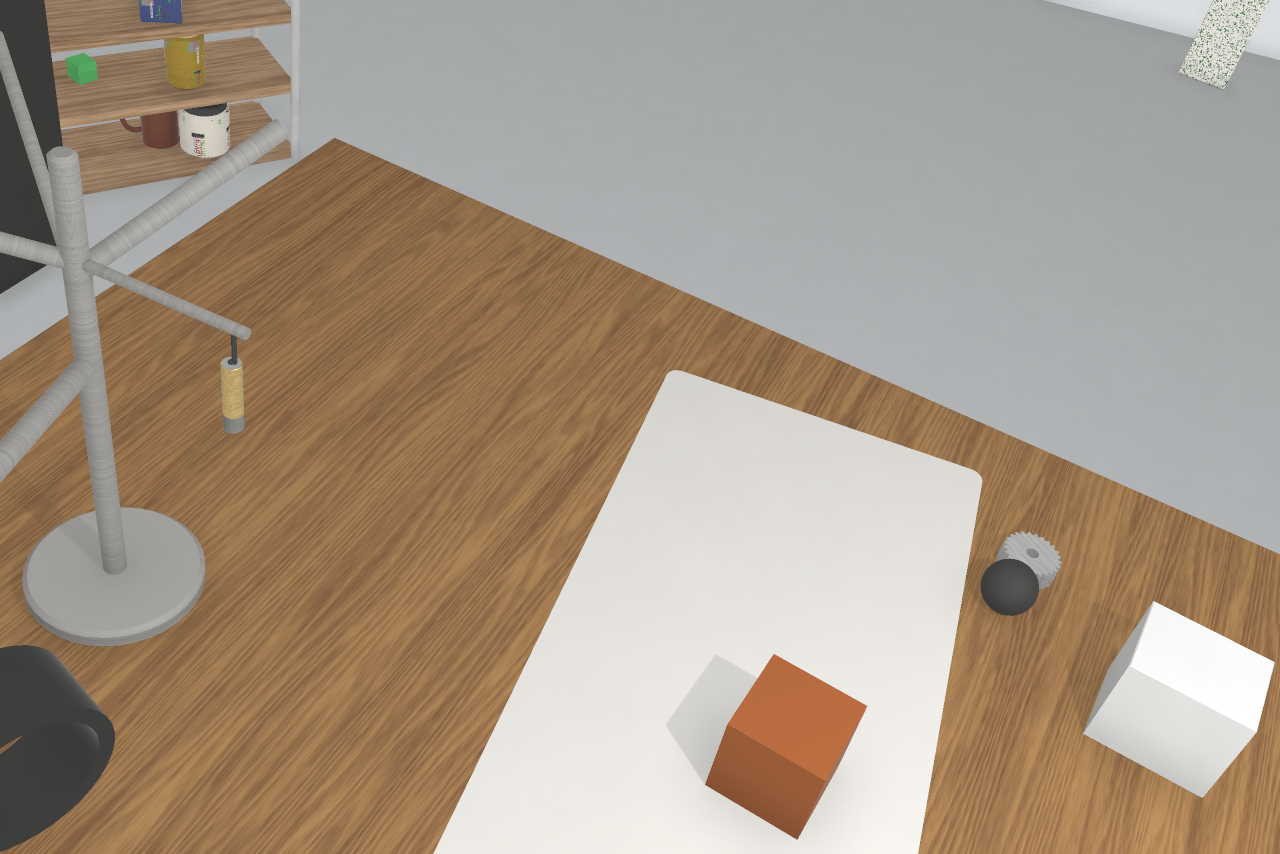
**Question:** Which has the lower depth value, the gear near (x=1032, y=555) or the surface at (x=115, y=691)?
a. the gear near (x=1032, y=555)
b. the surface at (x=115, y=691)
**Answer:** b. the surface at (x=115, y=691)

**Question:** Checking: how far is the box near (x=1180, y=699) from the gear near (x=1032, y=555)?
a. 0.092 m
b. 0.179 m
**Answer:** b. 0.179 m

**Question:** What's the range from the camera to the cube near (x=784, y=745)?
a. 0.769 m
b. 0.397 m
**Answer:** a. 0.769 m

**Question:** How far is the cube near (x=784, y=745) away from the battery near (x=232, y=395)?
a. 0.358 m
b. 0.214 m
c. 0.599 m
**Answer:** a. 0.358 m

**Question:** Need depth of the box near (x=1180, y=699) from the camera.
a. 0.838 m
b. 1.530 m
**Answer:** a. 0.838 m

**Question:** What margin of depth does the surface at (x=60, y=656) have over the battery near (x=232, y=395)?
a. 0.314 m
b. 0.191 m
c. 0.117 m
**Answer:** c. 0.117 m

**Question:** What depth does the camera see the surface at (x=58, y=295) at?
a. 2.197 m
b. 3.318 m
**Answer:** a. 2.197 m

